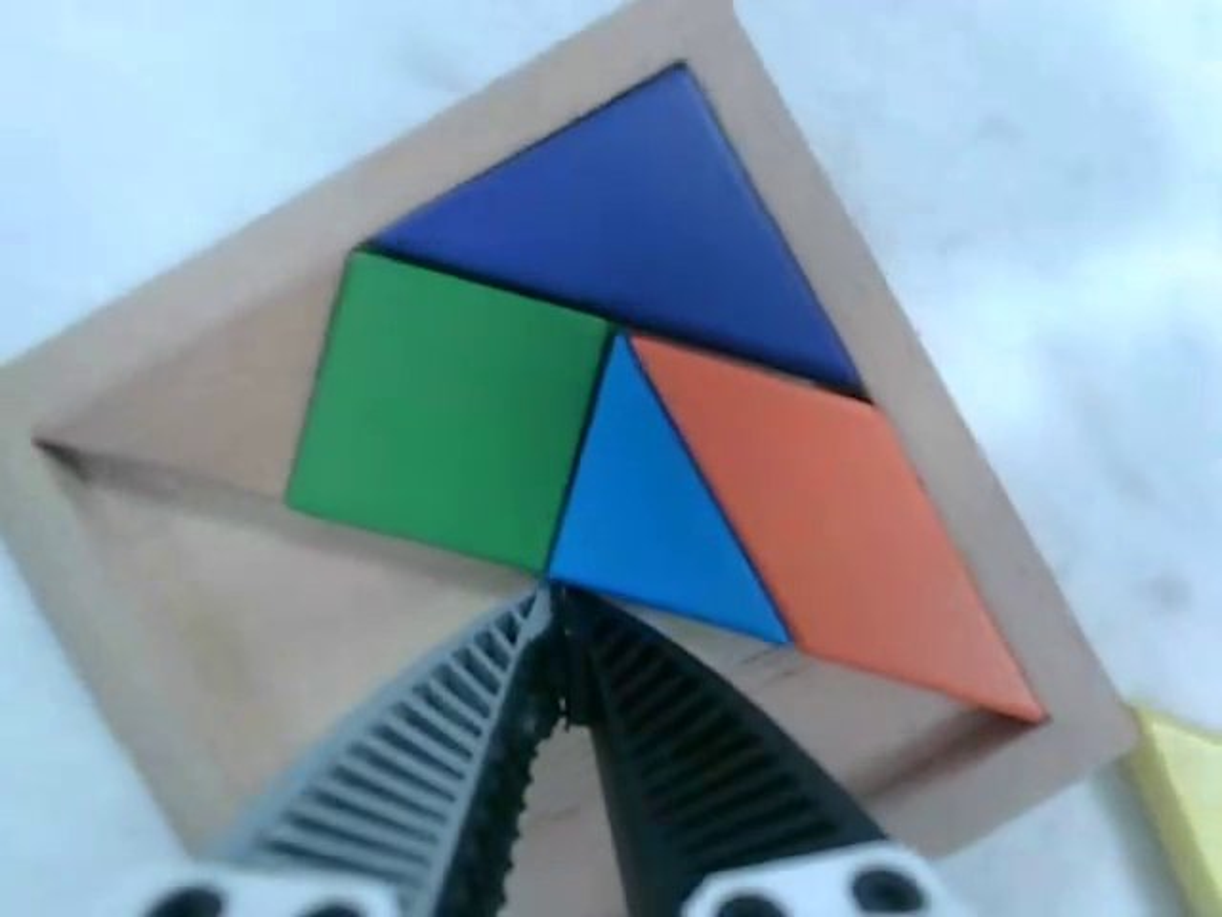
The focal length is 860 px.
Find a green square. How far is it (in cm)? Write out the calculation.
Position in the image: (447, 409)
Opposite edges: (317, 375), (577, 450)
Size in the image = √((577 − 317)² + (450 − 375)²) = 271 px
Actual size ≈ 3.8 cm
Depth = focal length × actual size ÷ size in the image = 860 × 3.8 ÷ 271 = 12.1 cm
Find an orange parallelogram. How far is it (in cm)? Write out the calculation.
Position in the image: (831, 514)
Opposite edges: (759, 570), (919, 481)
Size in the image = √((919 − 759)² + (570 − 481)²) = 183 px
Actual size ≈ 2.6 cm
Depth = focal length × actual size ÷ size in the image = 860 × 2.6 ÷ 183 = 12.2 cm
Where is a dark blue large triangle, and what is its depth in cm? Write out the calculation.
Position in the image: (631, 232)
Opposite edges: (614, 319), (688, 72)
Size in the image = √((688 − 614)² + (319 − 72)²) = 258 px
Actual size ≈ 3.6 cm
Depth = focal length × actual size ÷ size in the image = 860 × 3.6 ÷ 258 = 12.0 cm
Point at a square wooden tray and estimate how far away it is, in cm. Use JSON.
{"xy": [172, 631], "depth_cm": 12.4}
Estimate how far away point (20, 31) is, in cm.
12.6
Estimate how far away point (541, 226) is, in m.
0.121
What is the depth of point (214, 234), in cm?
12.6
